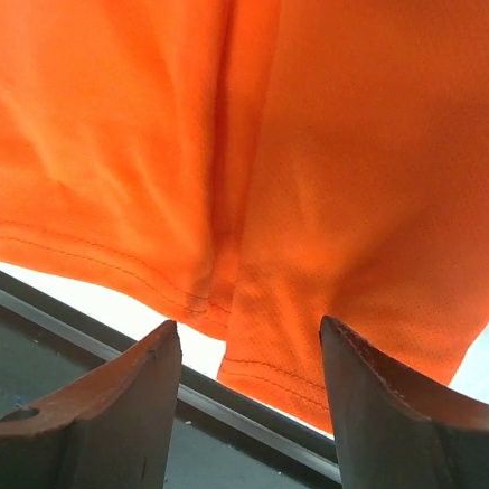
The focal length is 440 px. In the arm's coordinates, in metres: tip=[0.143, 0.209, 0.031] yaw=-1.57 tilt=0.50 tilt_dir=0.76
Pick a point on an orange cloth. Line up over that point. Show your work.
Orange cloth: pixel (259, 167)
Where the gripper would land: (258, 313)
Error right in the picture ≈ -0.001 m
Error up in the picture ≈ 0.052 m
Picture right, in the arm's axes = (cos(yaw), sin(yaw)) = (cos(-1.57), sin(-1.57)) = (0.001, -1.000)
Picture up, in the arm's axes = (-sin(yaw), cos(yaw)) = (1.000, 0.001)
Move = error right * picture right + error up * picture up = -0.001 * (0.001, -1.000) + 0.052 * (1.000, 0.001) = (0.052, 0.001) m
New position = tip + move = (0.143, 0.209) + (0.052, 0.001) = (0.195, 0.210) m
Length of the move = sqrt(0.052^2 + 0.001^2) = 0.052 m
Lined up already (within 0.02 m)? 0.052 >= 0.02, so no
